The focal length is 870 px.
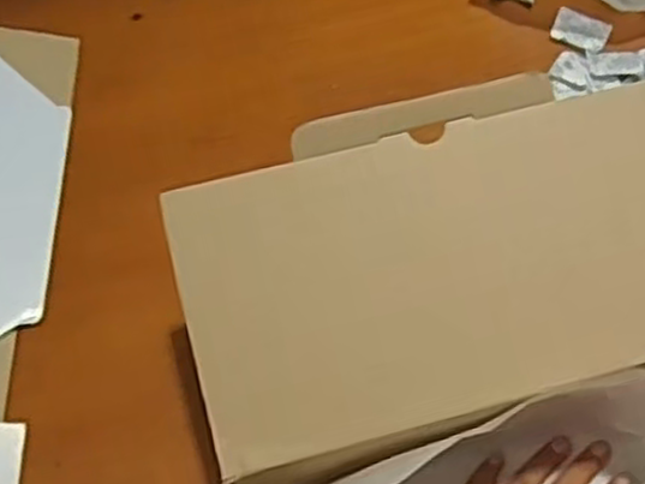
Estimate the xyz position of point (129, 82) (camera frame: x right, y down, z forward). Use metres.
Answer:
(-0.134, -0.115, 0.654)

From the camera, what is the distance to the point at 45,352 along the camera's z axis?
23.15 inches

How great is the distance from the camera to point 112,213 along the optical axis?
24.42 inches

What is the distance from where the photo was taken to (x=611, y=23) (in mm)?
618

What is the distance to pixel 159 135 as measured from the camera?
642 millimetres

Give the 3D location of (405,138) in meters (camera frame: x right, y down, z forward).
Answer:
(0.044, -0.053, 0.446)

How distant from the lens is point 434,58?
2.089ft

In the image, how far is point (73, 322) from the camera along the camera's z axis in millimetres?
595

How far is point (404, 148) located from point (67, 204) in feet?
0.901

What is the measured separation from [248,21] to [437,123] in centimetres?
27.4

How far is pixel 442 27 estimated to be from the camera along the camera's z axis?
64.4 cm

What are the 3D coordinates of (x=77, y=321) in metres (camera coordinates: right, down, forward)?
(-0.152, 0.050, 0.596)

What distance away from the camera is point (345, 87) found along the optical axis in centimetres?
64.6

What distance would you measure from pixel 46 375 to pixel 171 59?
0.779ft

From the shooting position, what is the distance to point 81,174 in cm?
63.0
